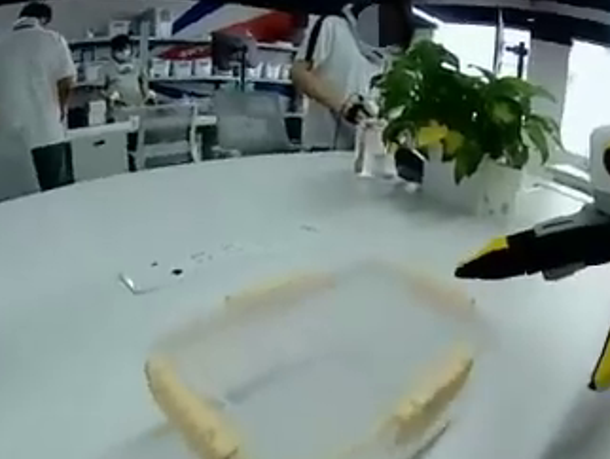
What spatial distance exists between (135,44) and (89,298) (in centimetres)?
558.2

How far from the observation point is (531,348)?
0.315 m

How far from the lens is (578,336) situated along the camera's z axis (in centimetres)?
34.1

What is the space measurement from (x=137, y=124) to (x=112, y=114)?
1.758 meters

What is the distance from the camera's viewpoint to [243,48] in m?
3.805

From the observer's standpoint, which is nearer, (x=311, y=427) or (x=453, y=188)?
(x=311, y=427)

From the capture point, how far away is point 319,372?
0.888ft

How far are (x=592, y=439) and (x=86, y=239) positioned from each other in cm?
60.6

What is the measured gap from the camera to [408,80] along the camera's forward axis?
72.5 centimetres

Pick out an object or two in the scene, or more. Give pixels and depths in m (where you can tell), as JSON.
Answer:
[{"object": "potted plant", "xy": [466, 116], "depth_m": 0.661}, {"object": "clear plastic food container", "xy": [317, 368]}]

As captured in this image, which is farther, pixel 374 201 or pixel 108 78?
pixel 108 78

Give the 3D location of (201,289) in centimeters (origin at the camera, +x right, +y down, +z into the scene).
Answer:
(-10.1, 5.6, 38.1)

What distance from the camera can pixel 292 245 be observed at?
1.650ft

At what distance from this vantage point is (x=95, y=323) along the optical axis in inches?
12.23

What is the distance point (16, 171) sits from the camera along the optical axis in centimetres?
99.5

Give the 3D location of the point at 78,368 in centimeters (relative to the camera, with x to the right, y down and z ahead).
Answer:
(-16.9, 9.5, 25.1)

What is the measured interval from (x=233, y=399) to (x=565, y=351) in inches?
12.00
